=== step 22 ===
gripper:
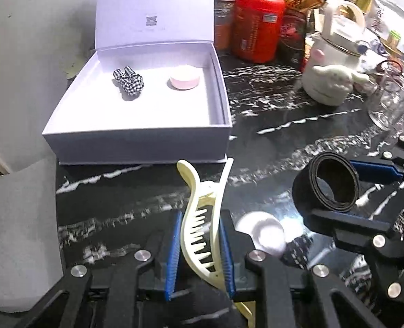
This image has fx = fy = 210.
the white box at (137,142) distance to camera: 217 mm.
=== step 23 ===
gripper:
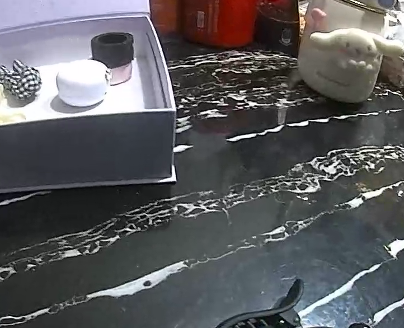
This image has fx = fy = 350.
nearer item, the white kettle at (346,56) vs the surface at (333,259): The surface at (333,259).
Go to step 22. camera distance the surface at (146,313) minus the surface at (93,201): -63 mm.
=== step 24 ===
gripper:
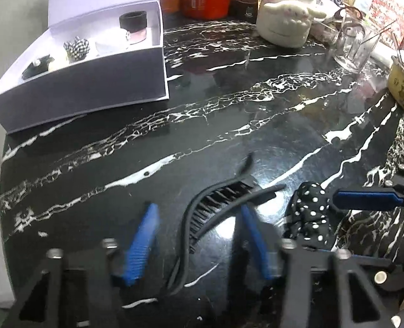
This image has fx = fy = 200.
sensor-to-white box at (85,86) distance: 147 mm.
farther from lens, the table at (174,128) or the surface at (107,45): The surface at (107,45).
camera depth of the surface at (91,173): 139 mm.
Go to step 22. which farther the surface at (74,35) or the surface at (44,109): The surface at (44,109).
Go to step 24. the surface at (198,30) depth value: 289 mm.
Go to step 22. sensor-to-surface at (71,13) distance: 334 mm.
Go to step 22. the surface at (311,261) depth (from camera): 183 mm.
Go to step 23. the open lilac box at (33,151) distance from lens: 205 mm.
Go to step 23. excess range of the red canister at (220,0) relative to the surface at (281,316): 256 mm.
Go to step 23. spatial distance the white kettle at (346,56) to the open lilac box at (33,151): 298 mm.
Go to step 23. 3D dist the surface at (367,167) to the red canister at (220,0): 267 mm.
